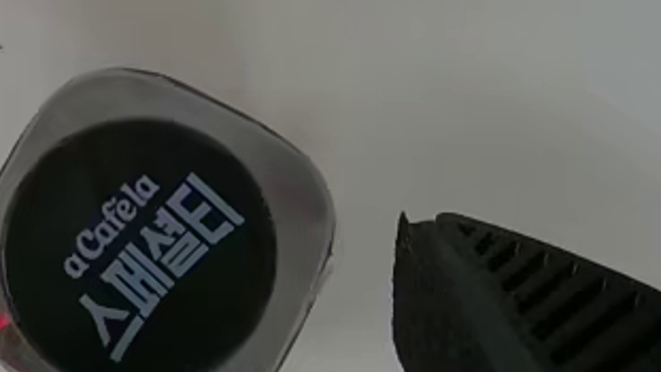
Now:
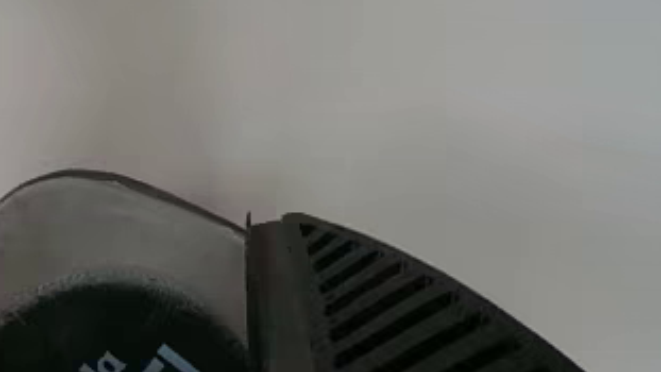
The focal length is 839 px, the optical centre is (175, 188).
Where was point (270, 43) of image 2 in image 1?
out of view
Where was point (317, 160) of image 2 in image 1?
[350, 107]
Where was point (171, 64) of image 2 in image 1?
[212, 17]
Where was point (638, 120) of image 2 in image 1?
out of view
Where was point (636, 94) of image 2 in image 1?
out of view
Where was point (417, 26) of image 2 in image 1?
out of view
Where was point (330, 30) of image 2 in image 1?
out of view
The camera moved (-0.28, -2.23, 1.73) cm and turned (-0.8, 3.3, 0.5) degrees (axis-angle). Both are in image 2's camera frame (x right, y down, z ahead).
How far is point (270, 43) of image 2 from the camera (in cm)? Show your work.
In image 1: out of view, so can't triangulate
Depth ~ 26.5 cm
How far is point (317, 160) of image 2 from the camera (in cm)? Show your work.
In image 1: (350, 107)
Lens distortion: small
With the camera's turn undone = (350, 107) rotated by (0.8, -3.3, -0.5) degrees = (300, 95)
Parallax in y = 95 - 160 = -65 px
Pixels from centre = 95 - 188 = -93 px
Depth = (focal length * move down - pixels from centre * move ahead) / parallax = (839 * (-2.23) - (-93) * 1.73) / (-65) = (-1870.97 - (-160.89)) / (-65) = -1710.08 / (-65) = 26.3 cm
